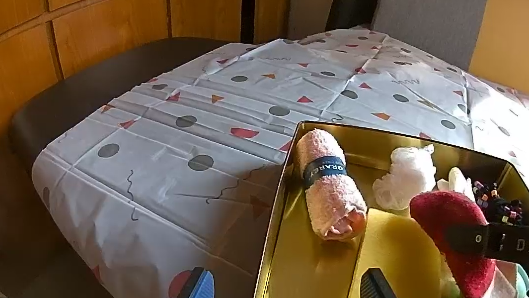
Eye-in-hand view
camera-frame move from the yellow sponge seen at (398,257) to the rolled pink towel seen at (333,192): 48 mm to the left, 50 mm up and 30 mm forward
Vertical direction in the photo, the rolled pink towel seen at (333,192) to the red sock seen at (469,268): down.
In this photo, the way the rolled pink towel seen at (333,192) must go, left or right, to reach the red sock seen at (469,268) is right.
